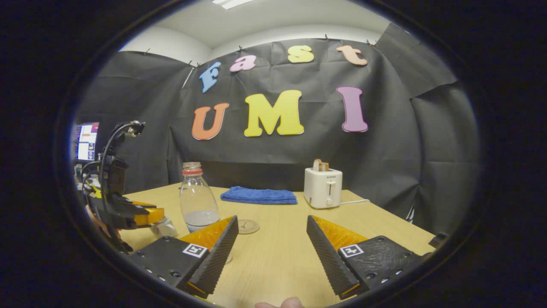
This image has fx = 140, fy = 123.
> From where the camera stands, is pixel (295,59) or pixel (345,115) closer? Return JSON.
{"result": "pixel (345,115)"}
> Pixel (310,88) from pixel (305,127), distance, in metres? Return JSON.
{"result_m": 0.299}
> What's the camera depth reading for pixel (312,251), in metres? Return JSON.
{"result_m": 0.222}
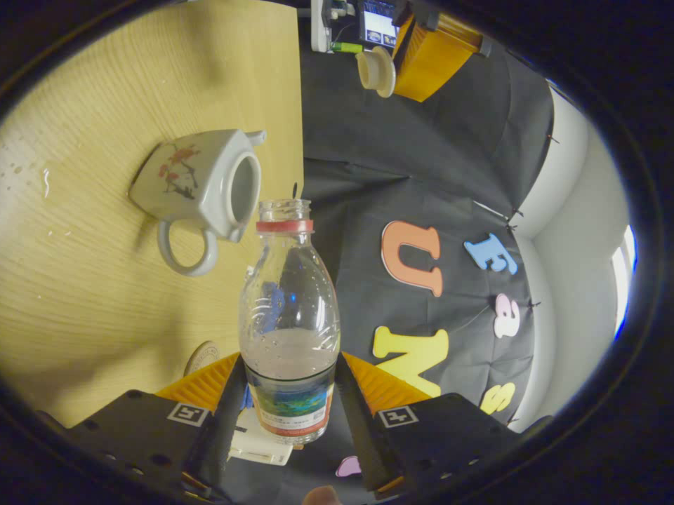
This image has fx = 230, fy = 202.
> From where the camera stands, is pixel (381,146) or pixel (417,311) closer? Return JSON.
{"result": "pixel (417,311)"}
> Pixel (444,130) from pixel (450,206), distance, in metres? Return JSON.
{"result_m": 0.488}
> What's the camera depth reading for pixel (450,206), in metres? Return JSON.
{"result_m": 1.138}
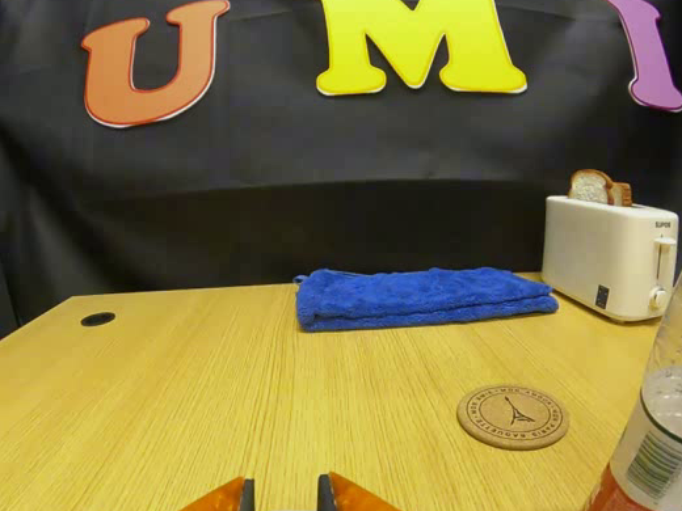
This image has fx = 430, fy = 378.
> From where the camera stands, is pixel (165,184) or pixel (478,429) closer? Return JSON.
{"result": "pixel (478,429)"}
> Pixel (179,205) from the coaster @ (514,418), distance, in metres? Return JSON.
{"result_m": 0.620}
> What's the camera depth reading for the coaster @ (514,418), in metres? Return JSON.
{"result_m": 0.276}
